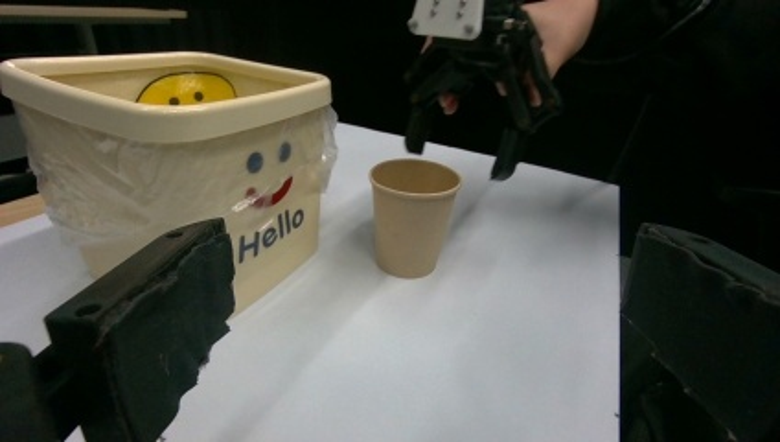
Query: A tight bounding box around the thin plastic liner must grow to also include the cup. Which side edge has to be pushed outward, the left or right one?
Result: right
Query: If the arm carries something sideways from the cup to the thin plastic liner, which direction does it move across the picture, right or left?
Result: left
